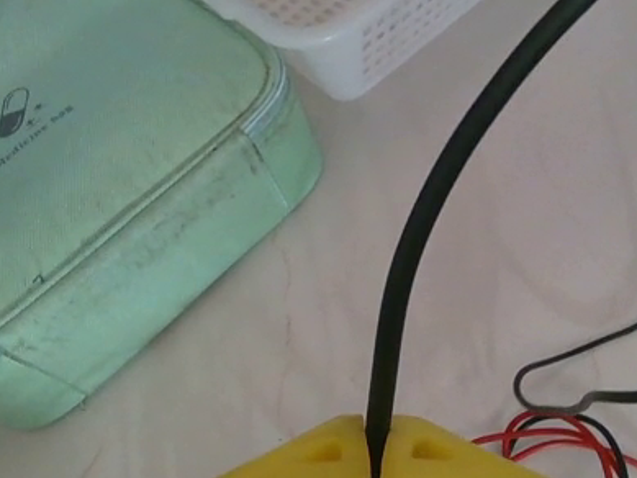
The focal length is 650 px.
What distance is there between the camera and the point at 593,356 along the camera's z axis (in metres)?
0.325

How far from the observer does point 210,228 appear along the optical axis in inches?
14.03

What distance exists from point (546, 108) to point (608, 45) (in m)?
0.068

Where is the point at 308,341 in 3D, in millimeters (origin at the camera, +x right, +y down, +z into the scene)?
(-5, 57, 365)

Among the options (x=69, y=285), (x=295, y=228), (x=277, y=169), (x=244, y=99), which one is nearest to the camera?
(x=69, y=285)

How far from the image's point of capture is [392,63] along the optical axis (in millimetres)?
416

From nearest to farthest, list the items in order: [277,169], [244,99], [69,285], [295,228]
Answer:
[69,285] < [244,99] < [277,169] < [295,228]

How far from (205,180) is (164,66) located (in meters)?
0.077

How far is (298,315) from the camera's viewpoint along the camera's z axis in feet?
1.227

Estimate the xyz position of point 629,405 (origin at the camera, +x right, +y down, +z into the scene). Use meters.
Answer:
(0.154, 0.083, 0.310)

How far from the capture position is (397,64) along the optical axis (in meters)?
0.426

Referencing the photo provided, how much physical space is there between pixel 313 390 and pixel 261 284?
0.240ft

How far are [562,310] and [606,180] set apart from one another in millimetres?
87

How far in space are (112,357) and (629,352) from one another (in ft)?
0.909

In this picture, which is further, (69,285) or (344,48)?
(344,48)

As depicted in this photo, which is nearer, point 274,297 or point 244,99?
point 244,99

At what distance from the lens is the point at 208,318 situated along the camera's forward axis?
1.267 feet

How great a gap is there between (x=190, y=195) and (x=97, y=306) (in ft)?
0.240

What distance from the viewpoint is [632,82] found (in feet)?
1.293

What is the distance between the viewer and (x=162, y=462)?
13.88 inches

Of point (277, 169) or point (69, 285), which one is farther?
point (277, 169)

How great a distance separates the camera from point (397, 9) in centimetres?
35.9

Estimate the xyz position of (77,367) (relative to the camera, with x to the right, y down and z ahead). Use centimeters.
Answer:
(-12.7, 6.8, 35.3)
